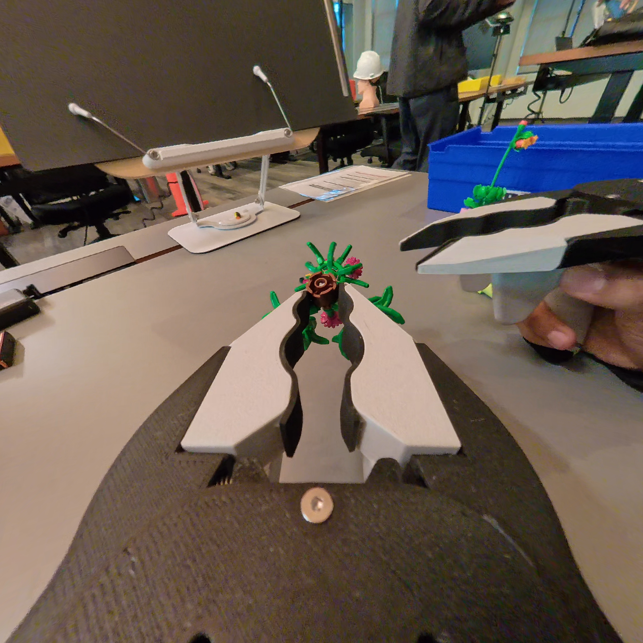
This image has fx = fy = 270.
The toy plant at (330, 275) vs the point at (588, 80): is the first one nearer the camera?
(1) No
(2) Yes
(2) Yes
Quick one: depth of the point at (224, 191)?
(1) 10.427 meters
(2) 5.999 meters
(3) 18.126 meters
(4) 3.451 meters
(4) 3.451 meters
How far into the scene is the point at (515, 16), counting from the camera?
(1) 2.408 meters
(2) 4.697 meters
(2) 4.697 meters
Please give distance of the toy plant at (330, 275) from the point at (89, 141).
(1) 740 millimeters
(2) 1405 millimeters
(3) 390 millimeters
(3) 390 millimeters
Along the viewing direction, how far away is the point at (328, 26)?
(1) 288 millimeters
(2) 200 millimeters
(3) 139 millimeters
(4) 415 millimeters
(4) 415 millimeters
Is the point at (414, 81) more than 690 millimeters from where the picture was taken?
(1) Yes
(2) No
(1) Yes
